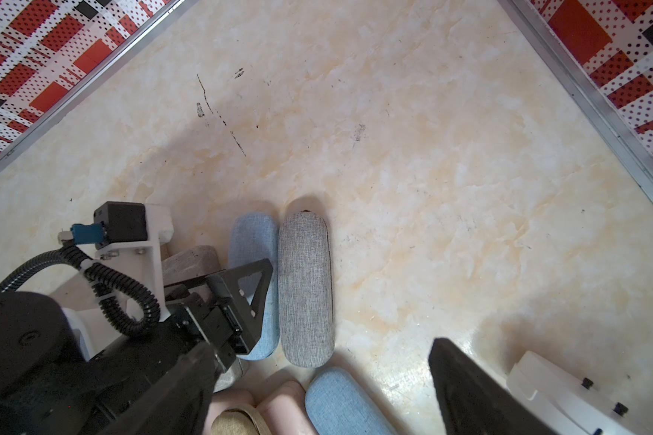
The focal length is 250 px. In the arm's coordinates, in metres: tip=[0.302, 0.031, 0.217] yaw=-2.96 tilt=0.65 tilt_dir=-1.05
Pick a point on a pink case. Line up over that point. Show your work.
Pink case: at (282, 409)
Spot straight below the gripper: (365, 292)
Gap right in the image ≈ -0.092 m
Gap up in the image ≈ -0.118 m
Image right, in the arm's axes = (cos(yaw), sin(yaw)) = (cos(-2.96), sin(-2.96)) = (-0.984, -0.181)
Image up, in the arm's axes = (-sin(yaw), cos(yaw)) = (0.181, -0.984)
Move = gap right × image right + gap up × image up = -0.092 × (-0.984, -0.181) + (-0.118) × (0.181, -0.984) = (0.069, 0.133) m
New position = tip + move = (0.302, 0.031) + (0.069, 0.133) = (0.371, 0.164) m
Distance to move = √(0.069² + 0.133²) = 0.150 m
Lined up before the move (within 0.02 m)? 0.150 ≥ 0.02, so no
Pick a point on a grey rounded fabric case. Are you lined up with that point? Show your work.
Grey rounded fabric case: at (304, 257)
Spot straight below the gripper: (365, 292)
Gap right in the image ≈ -0.065 m
Gap up in the image ≈ 0.038 m
Image right, in the arm's axes = (cos(yaw), sin(yaw)) = (cos(-2.96), sin(-2.96)) = (-0.984, -0.181)
Image up, in the arm's axes = (-sin(yaw), cos(yaw)) = (0.181, -0.984)
Move = gap right × image right + gap up × image up = -0.065 × (-0.984, -0.181) + 0.038 × (0.181, -0.984) = (0.071, -0.026) m
New position = tip + move = (0.302, 0.031) + (0.071, -0.026) = (0.373, 0.005) m
Distance to move = √(0.071² + (-0.026)²) = 0.076 m
Lined up (within 0.02 m)? 0.076 ≥ 0.02, so no
